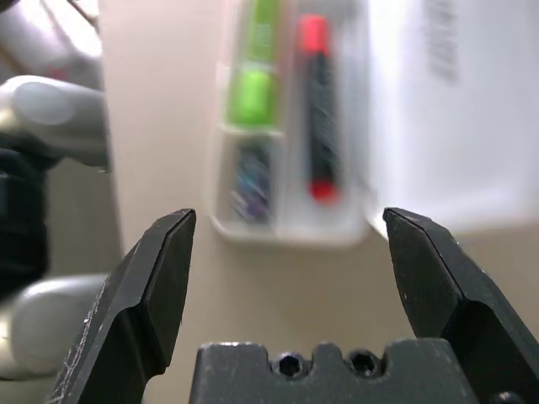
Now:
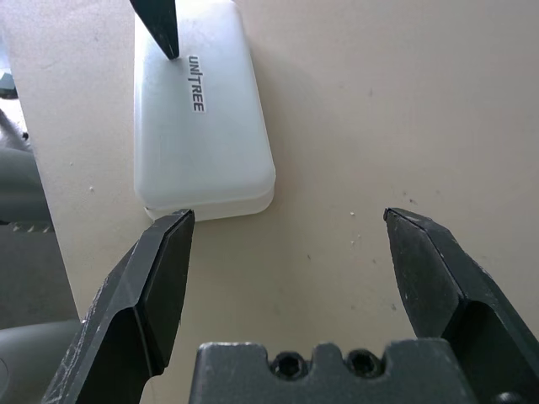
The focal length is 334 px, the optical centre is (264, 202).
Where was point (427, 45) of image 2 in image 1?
out of view
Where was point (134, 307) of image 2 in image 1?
on the gripper
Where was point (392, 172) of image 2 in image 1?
[532, 225]
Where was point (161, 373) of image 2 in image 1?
on the gripper
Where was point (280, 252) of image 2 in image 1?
[359, 304]
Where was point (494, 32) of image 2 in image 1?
out of view
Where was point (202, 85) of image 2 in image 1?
hidden
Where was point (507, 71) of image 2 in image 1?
out of view
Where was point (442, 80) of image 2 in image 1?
out of view
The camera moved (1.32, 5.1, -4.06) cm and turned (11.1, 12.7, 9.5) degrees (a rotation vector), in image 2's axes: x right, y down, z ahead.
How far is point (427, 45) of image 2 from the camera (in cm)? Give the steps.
In image 1: out of view, so can't triangulate
Depth by eye ≈ 31.2 cm
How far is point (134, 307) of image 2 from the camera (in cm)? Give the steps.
In image 1: it moves with the camera, so can't triangulate
Depth by eye ≈ 7.5 cm
